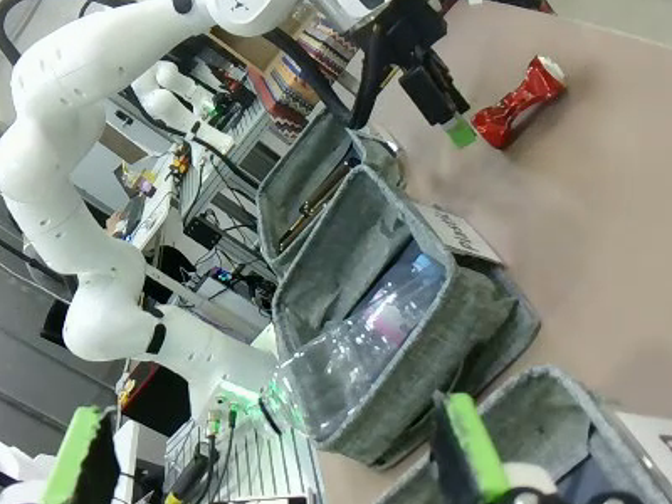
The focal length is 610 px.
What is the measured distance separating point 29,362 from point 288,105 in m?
3.104

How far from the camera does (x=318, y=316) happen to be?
792 millimetres

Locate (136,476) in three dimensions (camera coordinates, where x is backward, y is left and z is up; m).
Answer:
(-1.181, 0.411, -0.479)

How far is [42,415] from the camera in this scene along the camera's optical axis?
3.888m

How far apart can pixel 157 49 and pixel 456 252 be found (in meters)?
0.420

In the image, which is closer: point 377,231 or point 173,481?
point 377,231

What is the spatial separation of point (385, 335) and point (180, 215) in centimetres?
184.5

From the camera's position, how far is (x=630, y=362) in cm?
42.9

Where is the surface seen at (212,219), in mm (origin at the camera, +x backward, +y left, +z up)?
(-2511, 515, 137)

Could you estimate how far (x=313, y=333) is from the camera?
0.776 m

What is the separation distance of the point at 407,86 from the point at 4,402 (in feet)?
13.238

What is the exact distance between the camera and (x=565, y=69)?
2.266 feet

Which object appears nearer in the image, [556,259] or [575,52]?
[556,259]

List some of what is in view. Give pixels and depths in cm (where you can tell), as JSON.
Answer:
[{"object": "crushed red can", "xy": [518, 101], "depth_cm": 68.3}, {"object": "grey basket", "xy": [563, 410]}]

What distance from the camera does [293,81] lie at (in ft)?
7.277

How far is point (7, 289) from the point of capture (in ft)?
14.208

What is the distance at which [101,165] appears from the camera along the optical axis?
16.462 ft
